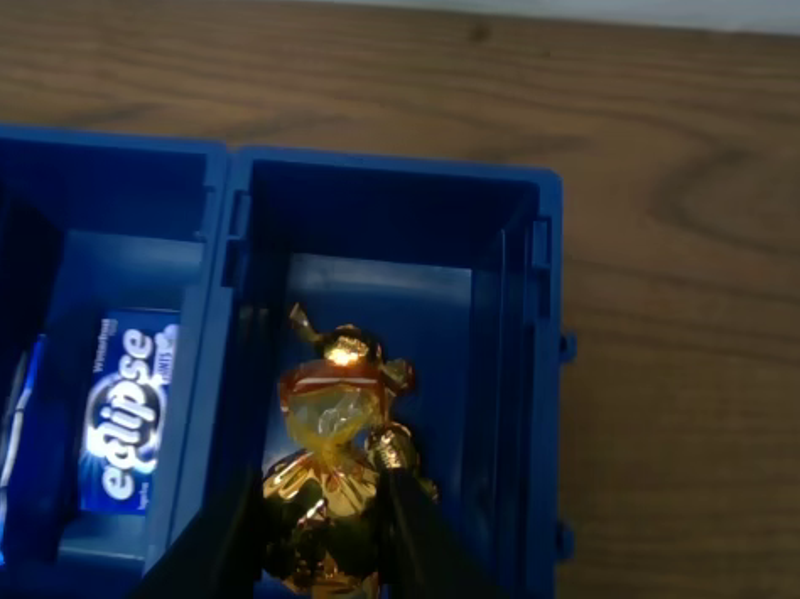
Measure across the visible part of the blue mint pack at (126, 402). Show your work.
Actual size ≈ 7.4 cm
Edge pixels: (107, 512), (142, 311)
Size in pixels = √((142 - 107)² + (512 - 311)²) = 204 px
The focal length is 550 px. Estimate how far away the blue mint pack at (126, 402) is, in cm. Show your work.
Distance = focal length × actual size / size in pixels = 550 × 7.4 / 204 = 20.0 cm
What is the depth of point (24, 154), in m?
0.180
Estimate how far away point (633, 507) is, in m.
0.220
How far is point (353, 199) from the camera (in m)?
0.187
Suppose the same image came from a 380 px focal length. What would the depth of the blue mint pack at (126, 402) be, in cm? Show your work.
Distance = focal length × actual size / size in pixels = 380 × 7.4 / 204 = 13.8 cm
